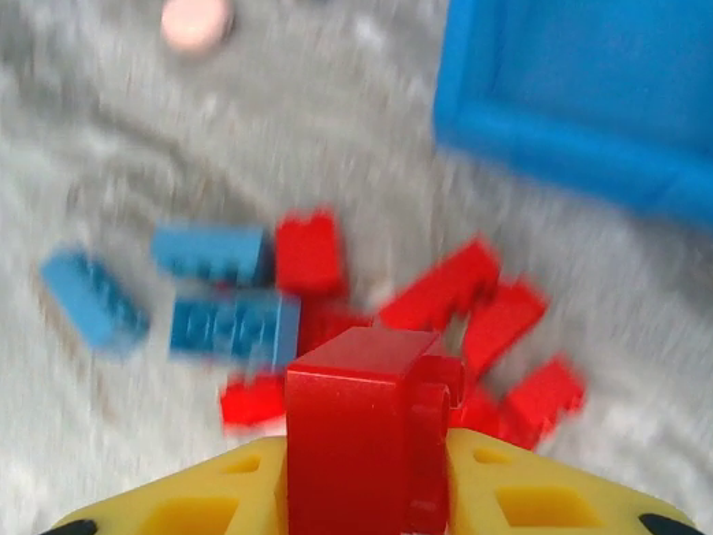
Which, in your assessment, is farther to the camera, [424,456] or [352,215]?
[352,215]

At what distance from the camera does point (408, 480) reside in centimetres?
8.3

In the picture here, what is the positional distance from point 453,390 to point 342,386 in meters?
0.023

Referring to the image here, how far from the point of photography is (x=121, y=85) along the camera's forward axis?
0.372 metres

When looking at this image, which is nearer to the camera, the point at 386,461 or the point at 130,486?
the point at 386,461

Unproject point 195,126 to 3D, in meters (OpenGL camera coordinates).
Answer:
(-0.106, 0.093, -0.350)

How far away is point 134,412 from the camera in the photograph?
29.9 centimetres

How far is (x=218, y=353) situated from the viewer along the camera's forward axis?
0.260m

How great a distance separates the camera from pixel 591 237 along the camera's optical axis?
279mm

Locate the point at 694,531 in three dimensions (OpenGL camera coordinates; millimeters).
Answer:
(38, -30, -60)

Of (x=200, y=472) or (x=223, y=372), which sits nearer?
(x=200, y=472)

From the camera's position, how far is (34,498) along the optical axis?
29.5cm

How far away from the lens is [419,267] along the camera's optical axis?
29.2 cm

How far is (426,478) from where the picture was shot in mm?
84

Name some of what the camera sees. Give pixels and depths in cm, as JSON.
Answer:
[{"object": "small red plastic brick", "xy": [356, 448], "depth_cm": 8.2}]

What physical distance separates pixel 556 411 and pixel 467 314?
6.2 cm

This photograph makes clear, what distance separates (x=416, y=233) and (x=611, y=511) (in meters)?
0.240

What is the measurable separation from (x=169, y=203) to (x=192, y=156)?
34 mm
